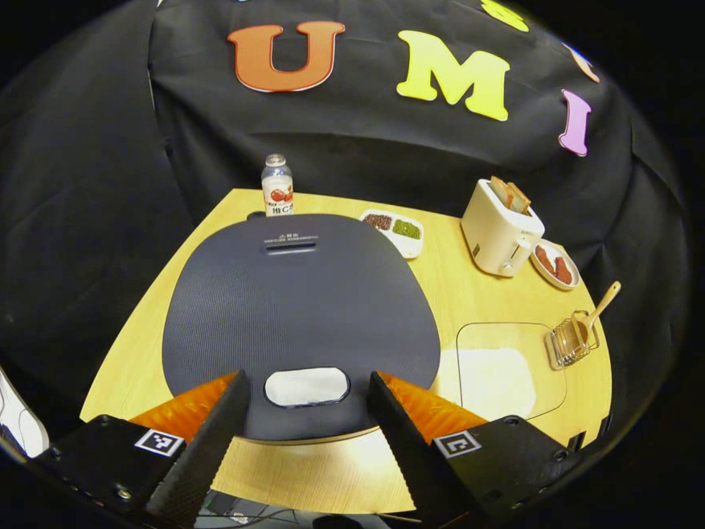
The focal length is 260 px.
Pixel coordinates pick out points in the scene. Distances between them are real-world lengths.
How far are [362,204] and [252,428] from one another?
0.650 metres

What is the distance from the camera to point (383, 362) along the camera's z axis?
158 millimetres

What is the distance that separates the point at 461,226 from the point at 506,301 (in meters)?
0.284

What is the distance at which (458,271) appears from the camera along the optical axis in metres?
0.526

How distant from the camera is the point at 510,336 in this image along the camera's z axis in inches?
15.73

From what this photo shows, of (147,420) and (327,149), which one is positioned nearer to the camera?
(147,420)

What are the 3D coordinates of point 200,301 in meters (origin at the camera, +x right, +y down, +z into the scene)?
(-0.117, 0.032, 0.171)

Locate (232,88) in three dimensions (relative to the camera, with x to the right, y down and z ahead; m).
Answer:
(-0.307, -0.572, 0.496)

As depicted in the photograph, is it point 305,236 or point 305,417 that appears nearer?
point 305,417

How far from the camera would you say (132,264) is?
2.001 feet

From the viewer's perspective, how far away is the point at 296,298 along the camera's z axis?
0.187 meters

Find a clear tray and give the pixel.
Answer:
(506, 369)

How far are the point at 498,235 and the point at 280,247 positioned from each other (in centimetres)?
44.2

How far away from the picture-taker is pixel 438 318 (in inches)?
16.75

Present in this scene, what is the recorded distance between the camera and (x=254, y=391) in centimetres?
13.3

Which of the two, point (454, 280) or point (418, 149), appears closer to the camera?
point (454, 280)

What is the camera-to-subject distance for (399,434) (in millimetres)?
91

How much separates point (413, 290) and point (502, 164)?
71.9 cm
